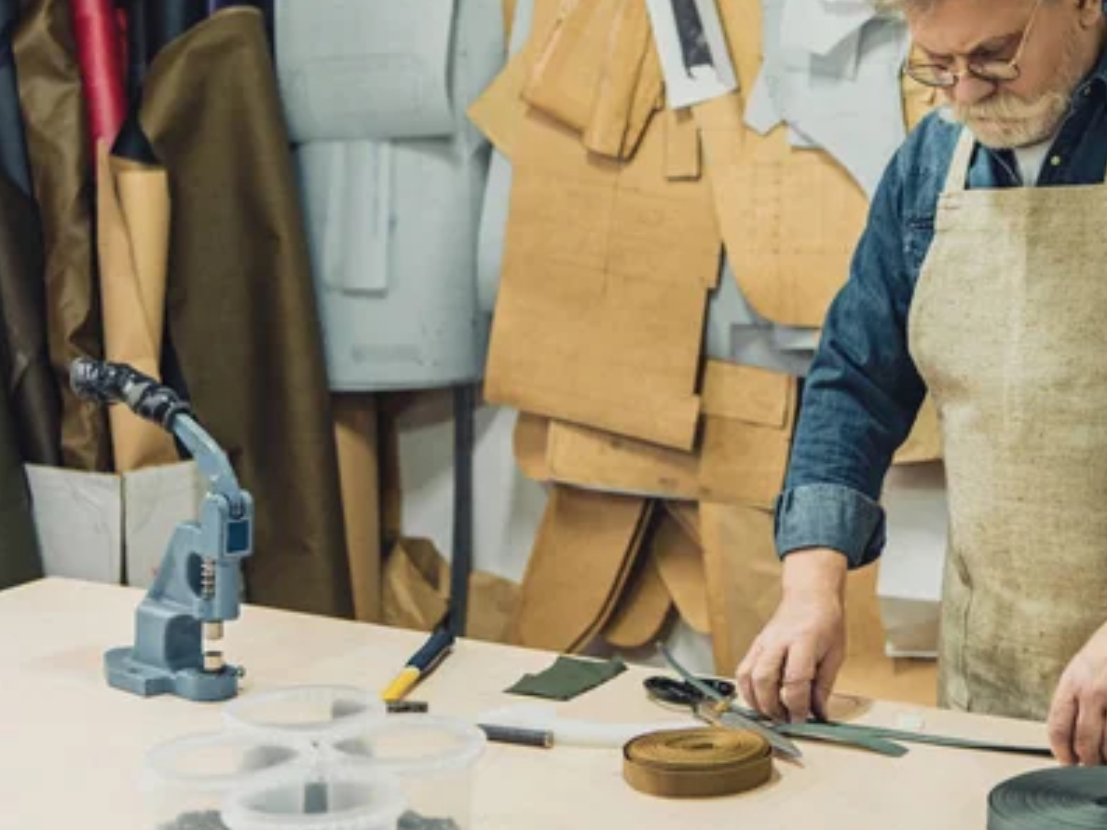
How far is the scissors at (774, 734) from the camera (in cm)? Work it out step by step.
Opposite edges: (665, 657), (908, 750)
True span parallel to the image plane ≈ 26.9 cm
Apparent span = √((908 − 665)² + (750 − 657)²) = 260 px
Focal length ≈ 1830 px
Distance = focal length × true span / apparent span = 1830 × 26.9 / 260 = 189.3 cm
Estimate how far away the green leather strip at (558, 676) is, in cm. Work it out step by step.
Opposite edges: (505, 690), (627, 666)
True span parallel to the image plane ≈ 13.8 cm
Apparent span = √((627 − 505)² + (690 − 666)²) = 124 px
Distance = focal length × true span / apparent span = 1830 × 13.8 / 124 = 203.7 cm
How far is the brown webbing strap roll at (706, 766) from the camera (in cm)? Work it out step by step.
Opposite edges: (622, 761), (773, 761)
True span parallel to the image plane ≈ 13.9 cm
Apparent span = 773 − 622 = 151 px
Distance = focal length × true span / apparent span = 1830 × 13.9 / 151 = 168.5 cm
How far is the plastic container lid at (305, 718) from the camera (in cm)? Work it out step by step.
Opposite edges: (224, 714), (385, 714)
True span parallel to the image plane ≈ 13.5 cm
Apparent span = 385 − 224 = 161 px
Distance = focal length × true span / apparent span = 1830 × 13.5 / 161 = 153.4 cm
